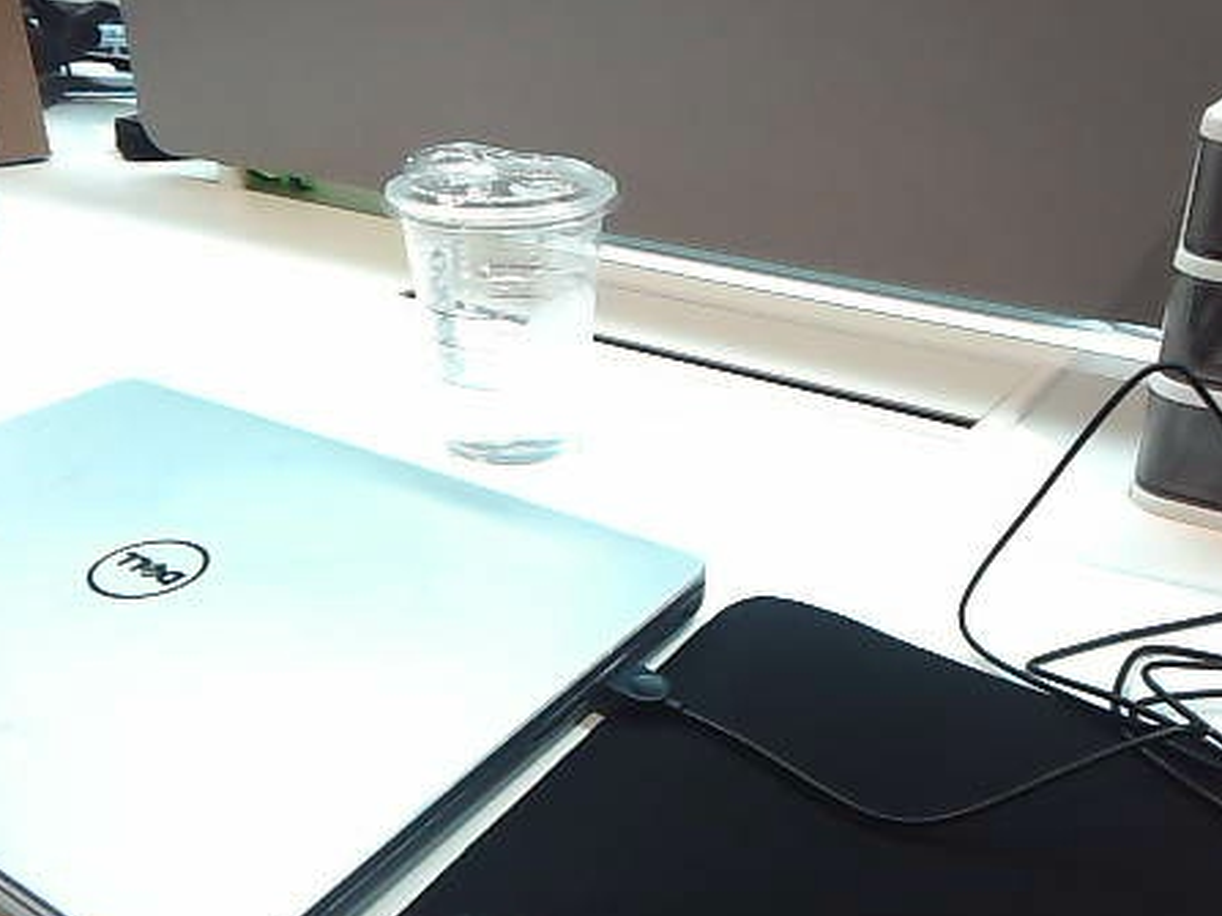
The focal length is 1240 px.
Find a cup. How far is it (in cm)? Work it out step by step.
Position in the image: (509, 310)
Edges: (464, 456), (507, 150)
Apparent span = sqrt((507 - 464)**2 + (456 - 150)**2) = 309 px
True span ~ 13.2 cm
Depth = focal length * true span / apparent span = 1240 * 13.2 / 309 = 53.0 cm
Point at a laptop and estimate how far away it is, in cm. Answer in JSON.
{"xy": [189, 635], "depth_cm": 39.4}
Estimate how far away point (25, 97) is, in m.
1.083
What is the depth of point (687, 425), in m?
0.589
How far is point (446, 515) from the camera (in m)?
0.463
